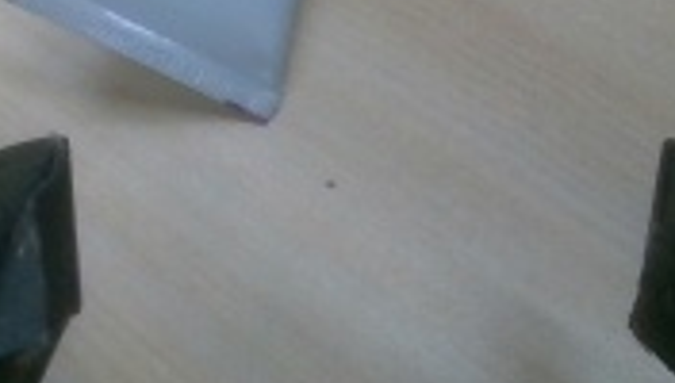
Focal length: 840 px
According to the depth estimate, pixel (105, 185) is 13.7 centimeters from the camera.
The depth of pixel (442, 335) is 12.9 centimeters.
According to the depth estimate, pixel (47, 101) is 14.3 centimeters from the camera.
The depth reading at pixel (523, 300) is 13.1 centimeters.
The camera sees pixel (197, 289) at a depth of 13.0 centimeters.
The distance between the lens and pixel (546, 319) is 13.0 centimeters.
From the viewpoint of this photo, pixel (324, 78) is 14.6 centimeters away.
